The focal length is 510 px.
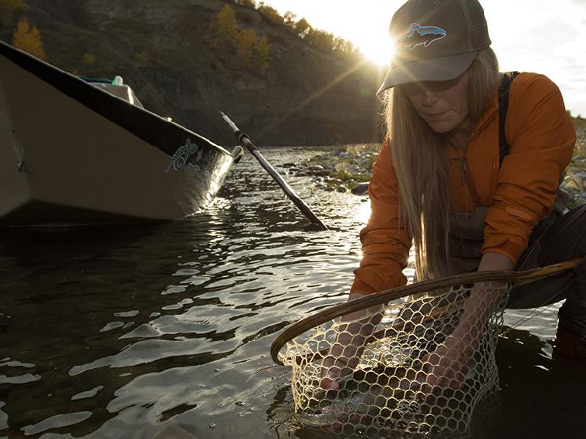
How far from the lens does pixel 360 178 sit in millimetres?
12210

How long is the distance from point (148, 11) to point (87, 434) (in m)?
65.7

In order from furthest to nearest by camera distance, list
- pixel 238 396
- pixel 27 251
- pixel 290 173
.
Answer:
pixel 290 173, pixel 27 251, pixel 238 396

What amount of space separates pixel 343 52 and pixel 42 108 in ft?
252

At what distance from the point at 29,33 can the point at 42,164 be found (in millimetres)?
49778

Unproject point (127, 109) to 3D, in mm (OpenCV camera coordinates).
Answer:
(-1893, -1252, 5836)

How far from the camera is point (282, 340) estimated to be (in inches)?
71.4

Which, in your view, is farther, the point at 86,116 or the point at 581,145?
the point at 581,145

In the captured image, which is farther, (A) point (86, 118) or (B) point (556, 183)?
(A) point (86, 118)

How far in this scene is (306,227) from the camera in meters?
6.65

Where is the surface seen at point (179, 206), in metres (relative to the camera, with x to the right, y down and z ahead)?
(-1.59, -0.18, 7.15)

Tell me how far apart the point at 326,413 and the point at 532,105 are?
1566mm

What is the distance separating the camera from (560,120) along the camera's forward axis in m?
2.15

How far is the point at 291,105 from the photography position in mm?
60038

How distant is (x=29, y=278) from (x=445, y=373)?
3.68 m

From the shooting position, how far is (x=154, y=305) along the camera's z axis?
3.59 m

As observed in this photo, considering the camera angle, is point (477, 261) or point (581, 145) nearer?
point (477, 261)

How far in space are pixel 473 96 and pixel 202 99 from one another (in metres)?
52.2

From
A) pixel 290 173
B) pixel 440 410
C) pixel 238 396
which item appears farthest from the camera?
pixel 290 173

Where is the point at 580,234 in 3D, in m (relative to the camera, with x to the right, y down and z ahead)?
(1.32, 0.07, 2.28)

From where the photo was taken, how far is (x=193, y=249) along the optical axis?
542cm

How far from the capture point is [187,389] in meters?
2.38

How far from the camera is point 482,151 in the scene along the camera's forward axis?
7.46ft
